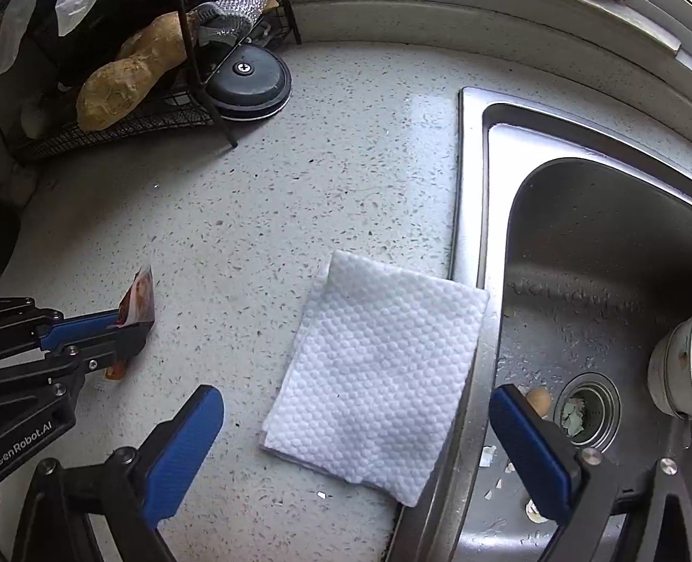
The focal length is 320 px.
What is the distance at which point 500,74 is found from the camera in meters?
0.201

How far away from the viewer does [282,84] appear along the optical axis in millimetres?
201

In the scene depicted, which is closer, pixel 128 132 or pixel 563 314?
pixel 128 132

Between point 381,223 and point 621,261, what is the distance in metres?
0.294

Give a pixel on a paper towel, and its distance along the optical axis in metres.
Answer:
(381, 373), 0.127 metres

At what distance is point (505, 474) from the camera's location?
26.6 cm

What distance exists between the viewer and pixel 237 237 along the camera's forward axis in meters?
0.175

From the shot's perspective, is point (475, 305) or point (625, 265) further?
point (625, 265)

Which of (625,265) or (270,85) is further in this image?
(625,265)

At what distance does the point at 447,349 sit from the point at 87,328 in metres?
0.177

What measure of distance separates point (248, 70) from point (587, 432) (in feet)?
1.659

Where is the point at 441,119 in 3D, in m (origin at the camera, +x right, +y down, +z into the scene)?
(0.062, -0.108, 0.187)

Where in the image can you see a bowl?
[691, 373]

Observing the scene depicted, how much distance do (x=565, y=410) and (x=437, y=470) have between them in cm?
28.3

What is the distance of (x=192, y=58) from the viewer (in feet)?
0.459

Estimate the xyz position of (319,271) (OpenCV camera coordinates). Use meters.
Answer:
(-0.013, -0.005, 0.160)

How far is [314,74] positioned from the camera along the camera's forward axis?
0.725 ft

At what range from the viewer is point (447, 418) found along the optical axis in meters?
0.112

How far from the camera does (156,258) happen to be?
0.591ft

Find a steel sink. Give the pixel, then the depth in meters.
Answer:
[612,273], 0.278 meters
